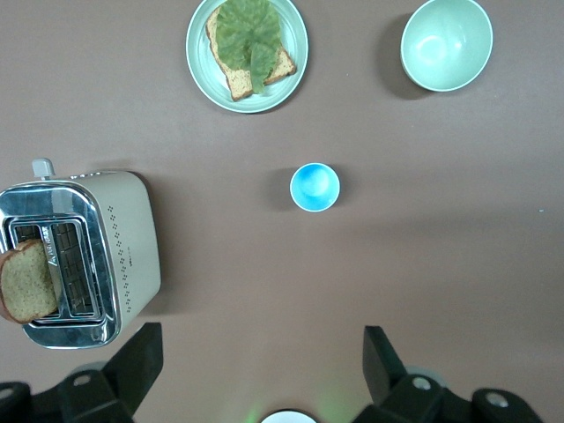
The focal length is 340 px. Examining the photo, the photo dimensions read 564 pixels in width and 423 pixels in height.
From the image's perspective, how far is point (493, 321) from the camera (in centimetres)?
65.6

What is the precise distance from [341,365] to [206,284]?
1.044 feet

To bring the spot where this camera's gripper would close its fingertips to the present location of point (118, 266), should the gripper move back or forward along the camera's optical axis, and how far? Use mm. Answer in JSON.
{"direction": "forward", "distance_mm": 333}

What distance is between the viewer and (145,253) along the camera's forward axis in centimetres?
58.2

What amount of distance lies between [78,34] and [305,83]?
1.291ft

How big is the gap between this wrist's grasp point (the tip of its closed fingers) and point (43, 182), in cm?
44.3

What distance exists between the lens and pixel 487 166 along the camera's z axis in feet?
1.952

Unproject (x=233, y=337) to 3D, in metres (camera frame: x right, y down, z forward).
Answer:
(-0.103, 0.248, 0.689)

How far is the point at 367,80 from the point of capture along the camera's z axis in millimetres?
574

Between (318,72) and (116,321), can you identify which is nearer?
(116,321)

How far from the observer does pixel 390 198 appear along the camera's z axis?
615 mm

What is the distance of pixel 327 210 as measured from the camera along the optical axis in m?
0.625

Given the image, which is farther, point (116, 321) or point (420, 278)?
point (420, 278)

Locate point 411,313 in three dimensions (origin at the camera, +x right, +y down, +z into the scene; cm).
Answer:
(24.7, 19.0, 66.0)

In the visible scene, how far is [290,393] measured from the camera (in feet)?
2.334

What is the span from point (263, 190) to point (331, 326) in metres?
0.300

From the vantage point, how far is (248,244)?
64.5 centimetres

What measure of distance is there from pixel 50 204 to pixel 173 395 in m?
0.487

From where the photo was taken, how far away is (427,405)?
95mm

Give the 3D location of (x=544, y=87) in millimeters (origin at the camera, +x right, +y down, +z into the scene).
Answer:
(432, -213, 565)

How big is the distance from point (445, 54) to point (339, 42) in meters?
0.172

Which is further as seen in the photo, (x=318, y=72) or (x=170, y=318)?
(x=170, y=318)

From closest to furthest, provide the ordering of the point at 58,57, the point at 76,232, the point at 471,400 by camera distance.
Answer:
the point at 471,400 < the point at 76,232 < the point at 58,57

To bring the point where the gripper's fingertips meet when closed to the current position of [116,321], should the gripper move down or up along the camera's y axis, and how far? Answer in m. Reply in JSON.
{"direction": "down", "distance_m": 0.093}

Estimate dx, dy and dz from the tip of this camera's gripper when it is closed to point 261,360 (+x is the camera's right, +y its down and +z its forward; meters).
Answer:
(-0.038, 0.236, 0.533)

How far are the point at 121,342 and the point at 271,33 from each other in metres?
0.655

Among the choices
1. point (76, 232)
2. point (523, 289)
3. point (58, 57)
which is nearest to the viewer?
point (76, 232)
